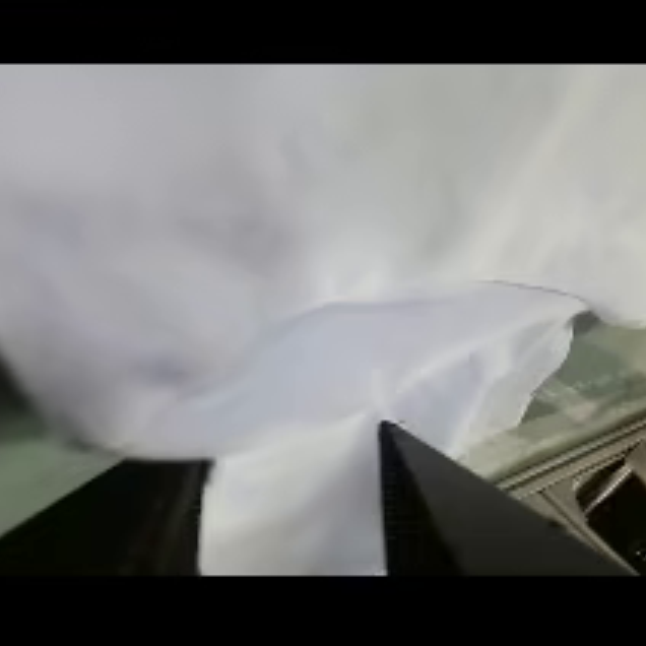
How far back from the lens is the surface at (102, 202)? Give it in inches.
I'd estimate 4.8 in.

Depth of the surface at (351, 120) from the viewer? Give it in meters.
I'd estimate 0.142 m.

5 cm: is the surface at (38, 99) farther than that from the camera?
Yes

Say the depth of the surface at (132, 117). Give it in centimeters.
Depth: 11.4 cm.

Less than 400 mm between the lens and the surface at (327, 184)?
Yes

